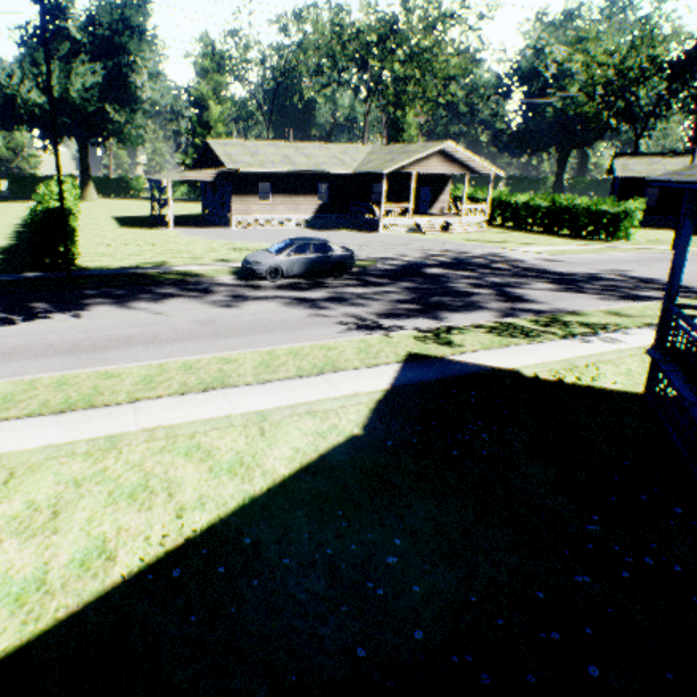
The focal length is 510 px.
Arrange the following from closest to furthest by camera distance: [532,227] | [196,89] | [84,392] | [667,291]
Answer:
[84,392] → [667,291] → [532,227] → [196,89]

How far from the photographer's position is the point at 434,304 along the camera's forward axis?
18.5 metres

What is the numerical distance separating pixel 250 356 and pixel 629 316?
1278 centimetres

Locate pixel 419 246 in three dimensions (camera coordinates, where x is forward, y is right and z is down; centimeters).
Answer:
(3219, 434, -645)

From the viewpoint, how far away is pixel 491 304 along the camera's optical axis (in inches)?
745

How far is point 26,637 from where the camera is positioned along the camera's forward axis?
4925mm

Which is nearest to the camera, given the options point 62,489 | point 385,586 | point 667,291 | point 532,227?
point 385,586

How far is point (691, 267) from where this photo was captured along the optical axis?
28299mm

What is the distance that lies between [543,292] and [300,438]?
1526cm

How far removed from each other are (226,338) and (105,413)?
16.4ft

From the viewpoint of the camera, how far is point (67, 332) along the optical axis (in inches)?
529

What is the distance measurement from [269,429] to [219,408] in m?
1.14

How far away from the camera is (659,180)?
32.9 feet

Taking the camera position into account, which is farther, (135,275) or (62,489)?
(135,275)

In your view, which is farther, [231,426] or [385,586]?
[231,426]

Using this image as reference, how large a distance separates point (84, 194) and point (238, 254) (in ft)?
161

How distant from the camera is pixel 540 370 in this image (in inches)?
502

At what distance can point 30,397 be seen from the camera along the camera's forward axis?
944 cm

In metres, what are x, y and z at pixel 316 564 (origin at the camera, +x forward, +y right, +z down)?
(6.24, -0.41, 2.56)

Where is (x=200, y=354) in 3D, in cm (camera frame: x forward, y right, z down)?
(1217, -365, 14)

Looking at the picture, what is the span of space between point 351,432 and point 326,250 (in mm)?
13648

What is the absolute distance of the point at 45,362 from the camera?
11.4 meters
